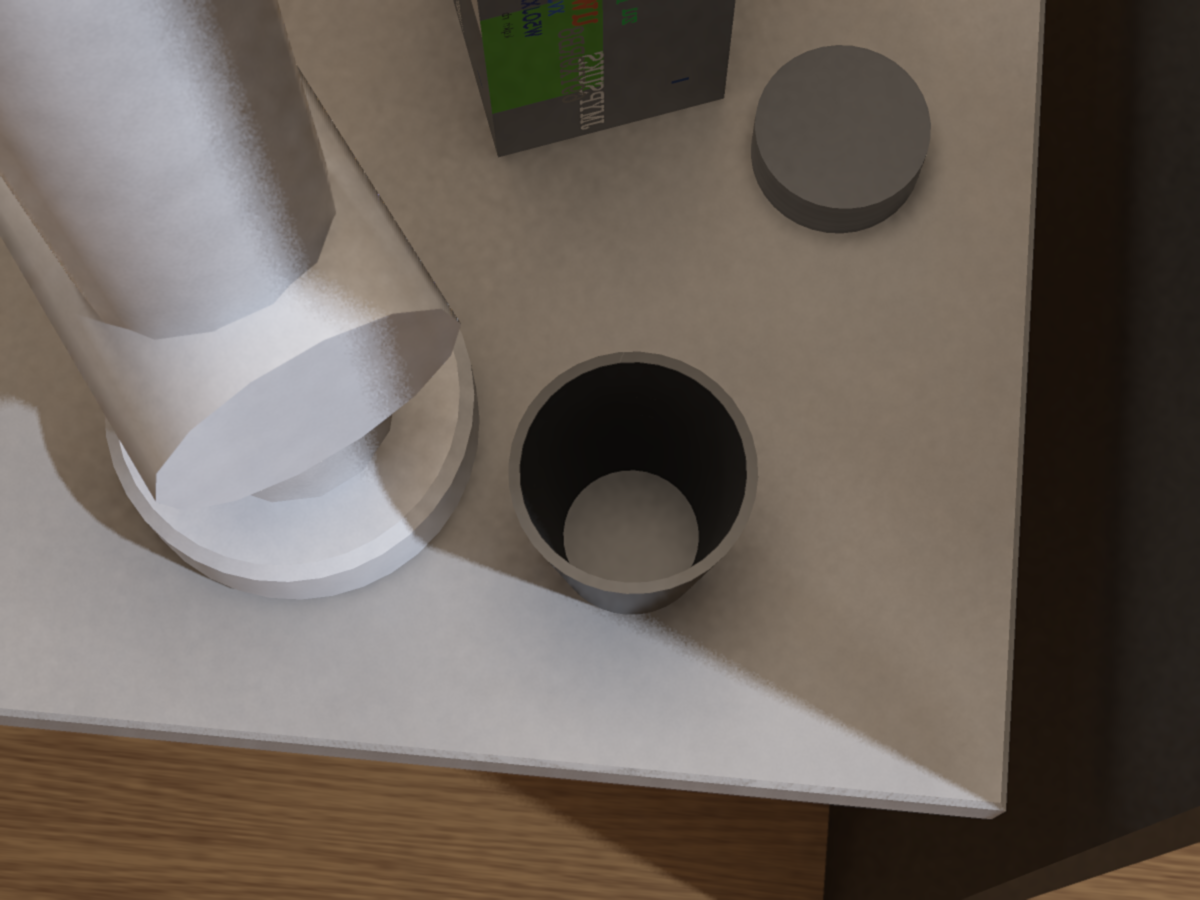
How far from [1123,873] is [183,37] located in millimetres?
1271

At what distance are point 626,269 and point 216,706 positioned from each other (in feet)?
0.606

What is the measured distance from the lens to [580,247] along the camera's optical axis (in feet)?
2.309

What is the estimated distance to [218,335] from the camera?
1.617ft

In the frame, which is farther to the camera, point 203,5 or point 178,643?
point 178,643

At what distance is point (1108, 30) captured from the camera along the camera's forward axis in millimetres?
734

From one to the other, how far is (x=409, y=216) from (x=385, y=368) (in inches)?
7.16

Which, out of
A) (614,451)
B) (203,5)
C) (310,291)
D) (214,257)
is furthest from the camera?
(614,451)

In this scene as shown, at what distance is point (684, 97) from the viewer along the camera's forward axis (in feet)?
2.315

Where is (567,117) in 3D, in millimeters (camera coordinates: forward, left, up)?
(695, 10, 104)

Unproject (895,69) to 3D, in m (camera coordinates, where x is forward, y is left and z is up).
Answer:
(0.695, -0.092, 0.118)

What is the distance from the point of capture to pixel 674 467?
667 millimetres

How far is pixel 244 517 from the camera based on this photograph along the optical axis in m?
0.646

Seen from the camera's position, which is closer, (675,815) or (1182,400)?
(1182,400)

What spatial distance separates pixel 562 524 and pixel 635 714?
0.061m

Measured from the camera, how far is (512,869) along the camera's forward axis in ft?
4.981

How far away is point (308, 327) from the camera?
0.493m

